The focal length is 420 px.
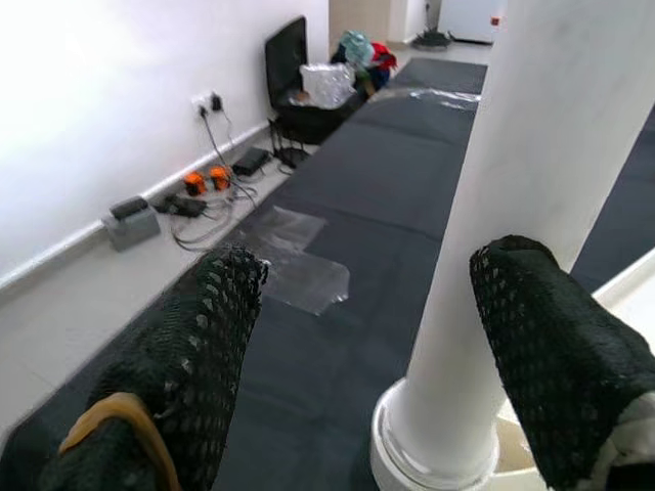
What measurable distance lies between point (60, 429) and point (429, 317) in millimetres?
208

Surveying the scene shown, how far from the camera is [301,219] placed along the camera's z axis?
0.364 m

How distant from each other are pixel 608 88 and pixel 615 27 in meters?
0.011

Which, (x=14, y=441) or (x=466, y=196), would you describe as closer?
(x=466, y=196)

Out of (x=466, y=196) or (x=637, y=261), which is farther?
(x=637, y=261)

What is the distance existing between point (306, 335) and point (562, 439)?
212 mm

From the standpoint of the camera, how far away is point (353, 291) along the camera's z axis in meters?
0.297

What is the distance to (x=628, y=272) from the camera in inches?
11.48

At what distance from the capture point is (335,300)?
29.0cm

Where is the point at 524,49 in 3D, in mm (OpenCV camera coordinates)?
(39, -38, 84)

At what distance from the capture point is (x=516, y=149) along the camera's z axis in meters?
0.091

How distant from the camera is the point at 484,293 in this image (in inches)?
3.54

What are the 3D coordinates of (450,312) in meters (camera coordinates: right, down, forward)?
(0.034, 0.021, 0.116)

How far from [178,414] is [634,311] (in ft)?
1.018

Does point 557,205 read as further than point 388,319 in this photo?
No

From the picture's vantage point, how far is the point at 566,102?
82 millimetres

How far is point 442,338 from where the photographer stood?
12.6 cm

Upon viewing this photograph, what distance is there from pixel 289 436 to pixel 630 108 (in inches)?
7.99

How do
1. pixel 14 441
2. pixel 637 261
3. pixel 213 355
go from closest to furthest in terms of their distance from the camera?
pixel 213 355, pixel 14 441, pixel 637 261

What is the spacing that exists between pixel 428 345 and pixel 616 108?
87mm

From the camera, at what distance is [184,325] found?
0.066 m

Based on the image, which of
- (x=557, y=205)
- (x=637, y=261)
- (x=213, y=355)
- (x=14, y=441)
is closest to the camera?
(x=213, y=355)

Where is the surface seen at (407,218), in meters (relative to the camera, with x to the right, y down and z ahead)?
(0.068, -0.018, 0.365)
